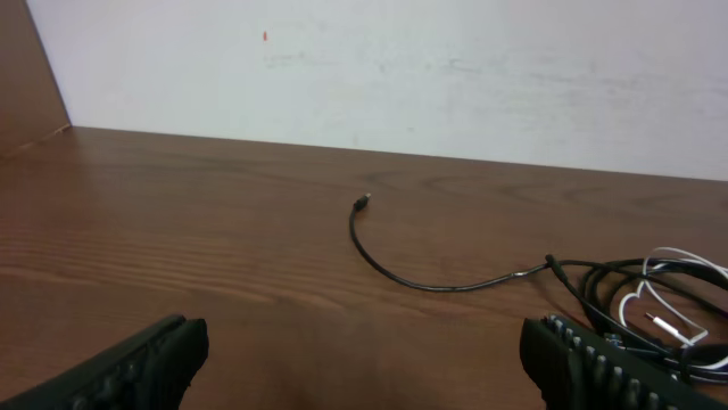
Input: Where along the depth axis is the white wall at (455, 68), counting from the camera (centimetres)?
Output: 55.1 centimetres
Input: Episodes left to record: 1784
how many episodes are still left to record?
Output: 1784 episodes
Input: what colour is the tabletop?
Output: Brown, wood-grained
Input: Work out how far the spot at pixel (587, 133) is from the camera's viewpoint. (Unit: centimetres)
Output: 58.9 centimetres
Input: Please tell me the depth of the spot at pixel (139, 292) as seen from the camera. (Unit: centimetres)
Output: 32.4 centimetres
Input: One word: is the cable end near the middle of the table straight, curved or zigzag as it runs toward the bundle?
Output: Curved
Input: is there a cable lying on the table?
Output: Yes, there's at least one cable on the table.
